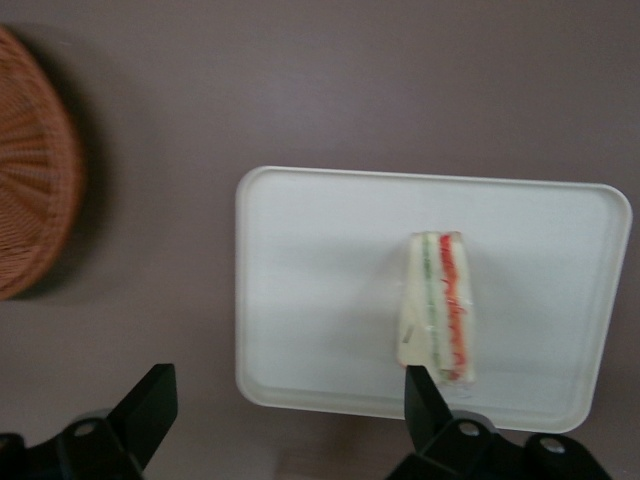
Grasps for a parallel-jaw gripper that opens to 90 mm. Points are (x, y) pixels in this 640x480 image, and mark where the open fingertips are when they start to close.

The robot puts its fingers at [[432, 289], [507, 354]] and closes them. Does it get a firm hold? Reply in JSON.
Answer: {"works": false, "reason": "slips"}

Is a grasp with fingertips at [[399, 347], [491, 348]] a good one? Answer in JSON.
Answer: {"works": true}

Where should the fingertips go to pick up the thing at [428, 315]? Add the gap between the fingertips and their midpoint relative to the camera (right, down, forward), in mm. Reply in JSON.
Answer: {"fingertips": [[413, 369], [491, 327]], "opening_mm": 76, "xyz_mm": [113, 90, 337]}

